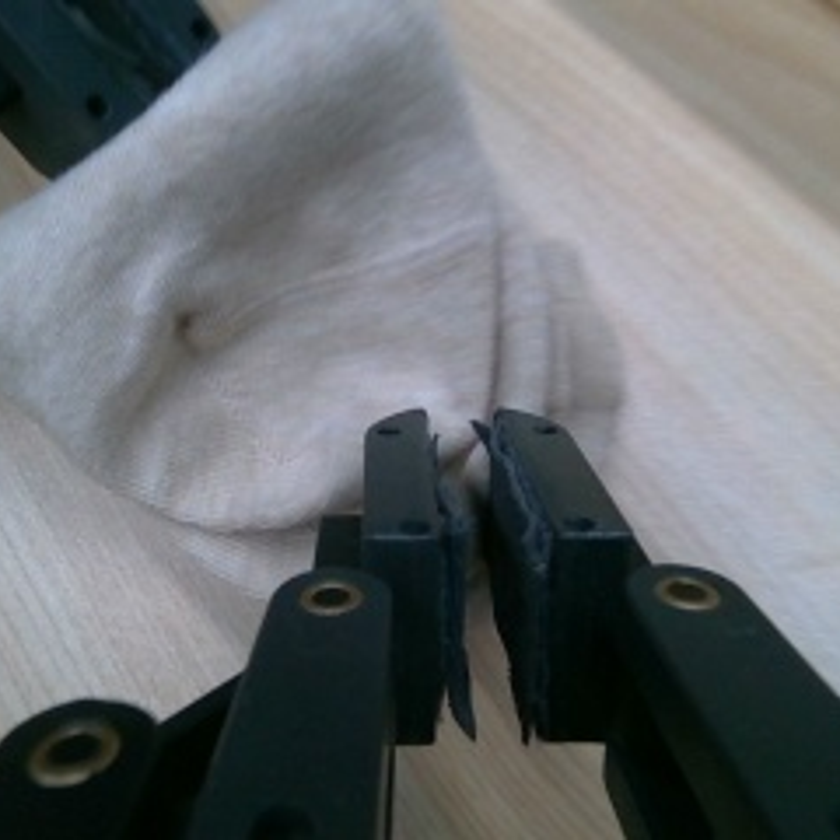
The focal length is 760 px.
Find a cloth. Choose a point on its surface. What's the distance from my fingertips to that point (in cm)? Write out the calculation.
Where the fingertips would meet: at (454, 464), depth ≈ 11.2 cm
Cloth: at (274, 278), depth ≈ 9.6 cm
Forward = object depth - fingertip depth = 9.6 - 11.2 = -1.6 cm
Right of the fingertips ≈ -2.4 cm
Down from the fingertips ≈ -2.4 cm
Total distance = sqrt(forward^2 + right^2 + down^2) = sqrt((-1.6)^2 + (-2.4)^2 + (-2.4)^2) = 3.8 cm
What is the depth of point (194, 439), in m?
0.10
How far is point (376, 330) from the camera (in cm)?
9.7
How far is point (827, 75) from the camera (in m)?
0.15
